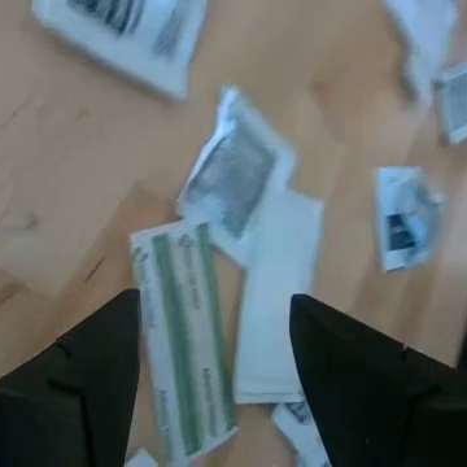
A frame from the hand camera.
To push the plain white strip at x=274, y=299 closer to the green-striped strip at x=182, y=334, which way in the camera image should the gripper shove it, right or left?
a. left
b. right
a. left
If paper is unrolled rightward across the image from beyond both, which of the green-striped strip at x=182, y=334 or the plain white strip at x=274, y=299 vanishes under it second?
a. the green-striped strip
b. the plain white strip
b. the plain white strip
